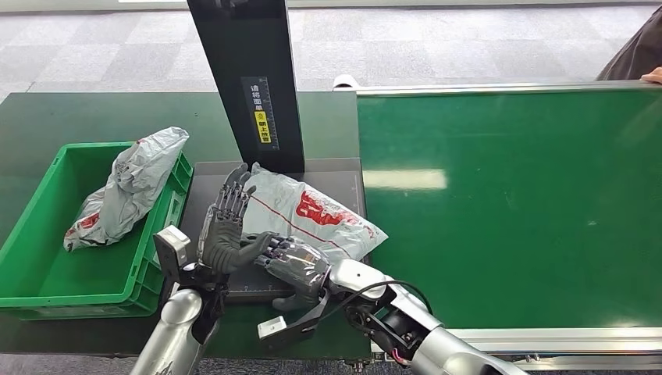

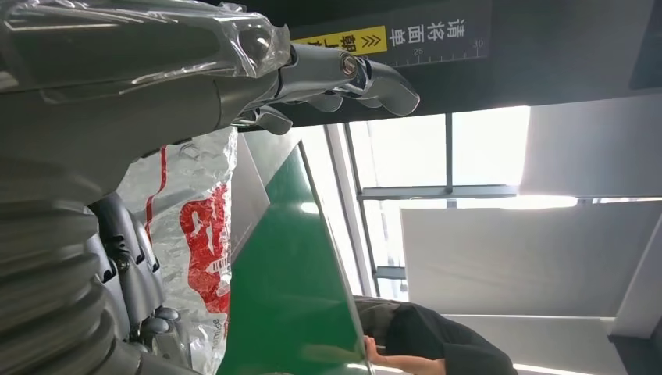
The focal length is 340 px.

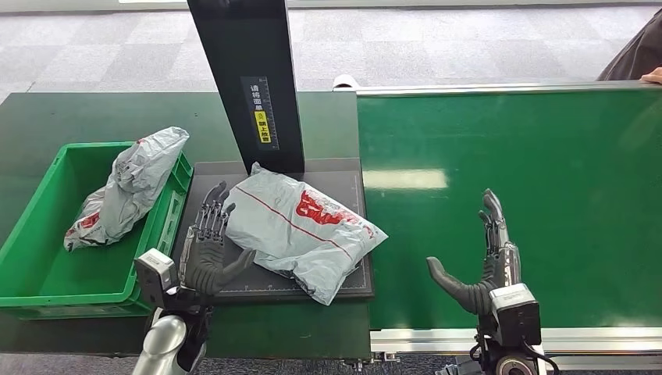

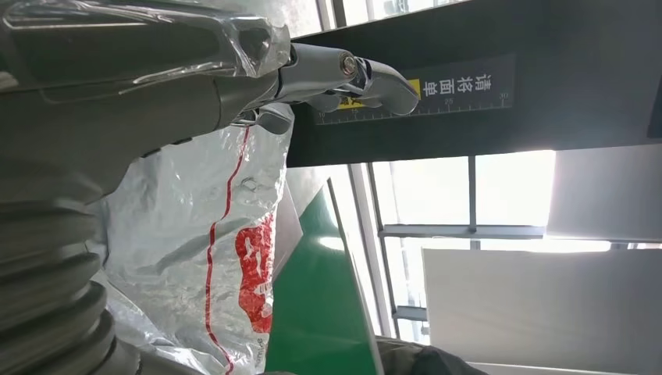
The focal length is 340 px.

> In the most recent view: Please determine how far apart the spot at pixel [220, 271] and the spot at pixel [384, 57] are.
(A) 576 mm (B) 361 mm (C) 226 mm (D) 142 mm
C
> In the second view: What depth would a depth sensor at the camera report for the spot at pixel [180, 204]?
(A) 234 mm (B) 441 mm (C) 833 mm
A
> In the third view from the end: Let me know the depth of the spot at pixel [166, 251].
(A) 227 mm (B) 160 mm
A
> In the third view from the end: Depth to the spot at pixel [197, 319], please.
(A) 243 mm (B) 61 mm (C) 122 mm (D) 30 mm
A
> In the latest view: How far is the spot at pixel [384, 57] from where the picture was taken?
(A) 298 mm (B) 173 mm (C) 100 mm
A
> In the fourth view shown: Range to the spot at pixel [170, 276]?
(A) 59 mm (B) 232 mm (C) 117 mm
B
